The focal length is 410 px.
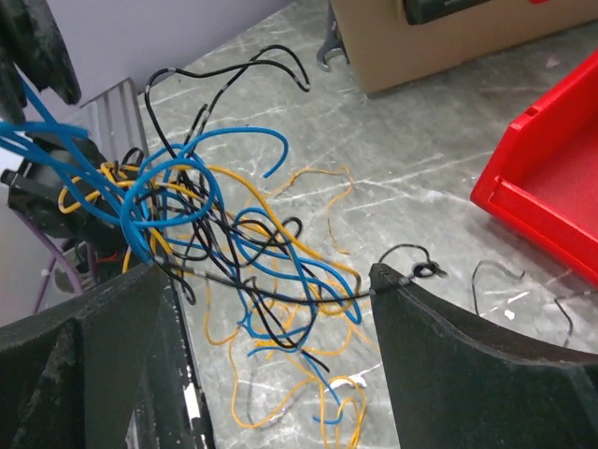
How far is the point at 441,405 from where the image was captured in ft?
0.272

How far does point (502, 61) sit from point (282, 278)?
31.5 centimetres

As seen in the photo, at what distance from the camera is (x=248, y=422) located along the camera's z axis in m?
0.333

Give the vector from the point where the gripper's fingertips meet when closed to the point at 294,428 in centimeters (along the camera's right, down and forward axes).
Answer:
(0.9, 14.3, 17.0)

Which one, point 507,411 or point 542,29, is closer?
point 507,411

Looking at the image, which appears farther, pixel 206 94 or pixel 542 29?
pixel 206 94

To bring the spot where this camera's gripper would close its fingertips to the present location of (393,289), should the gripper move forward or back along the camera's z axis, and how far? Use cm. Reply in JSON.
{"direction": "back", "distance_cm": 3.0}

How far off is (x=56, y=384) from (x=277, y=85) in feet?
1.601

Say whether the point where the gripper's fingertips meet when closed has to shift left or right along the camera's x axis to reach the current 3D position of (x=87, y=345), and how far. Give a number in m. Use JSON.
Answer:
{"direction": "left", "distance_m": 0.035}

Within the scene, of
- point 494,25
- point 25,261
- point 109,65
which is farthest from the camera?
point 109,65

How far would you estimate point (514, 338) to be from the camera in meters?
0.084

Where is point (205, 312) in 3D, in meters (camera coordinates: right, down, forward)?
(-0.093, 0.087, 0.394)

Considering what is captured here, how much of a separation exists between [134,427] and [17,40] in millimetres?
378

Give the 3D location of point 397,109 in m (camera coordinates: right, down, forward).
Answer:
(0.104, -0.122, 0.437)

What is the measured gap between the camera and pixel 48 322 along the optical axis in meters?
0.086

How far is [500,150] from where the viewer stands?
1.004 feet

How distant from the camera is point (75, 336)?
84 millimetres

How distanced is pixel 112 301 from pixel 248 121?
16.81 inches

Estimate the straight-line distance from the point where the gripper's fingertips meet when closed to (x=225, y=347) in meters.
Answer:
0.247

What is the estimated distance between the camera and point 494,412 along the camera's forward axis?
0.207 feet

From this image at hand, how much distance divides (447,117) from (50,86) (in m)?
0.404

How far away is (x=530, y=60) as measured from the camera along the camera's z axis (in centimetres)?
41.3

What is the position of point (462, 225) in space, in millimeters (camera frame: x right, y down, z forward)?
(140, 1, 355)

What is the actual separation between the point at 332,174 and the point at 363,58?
0.388ft

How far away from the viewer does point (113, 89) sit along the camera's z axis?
2.085ft

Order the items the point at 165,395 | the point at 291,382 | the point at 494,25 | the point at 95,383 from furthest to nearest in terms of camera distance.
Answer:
the point at 494,25
the point at 165,395
the point at 291,382
the point at 95,383

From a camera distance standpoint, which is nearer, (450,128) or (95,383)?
(95,383)
